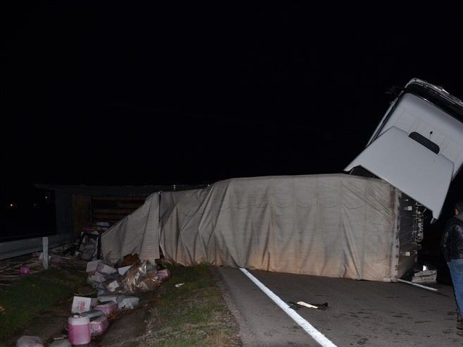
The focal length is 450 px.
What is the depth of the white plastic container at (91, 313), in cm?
761.1
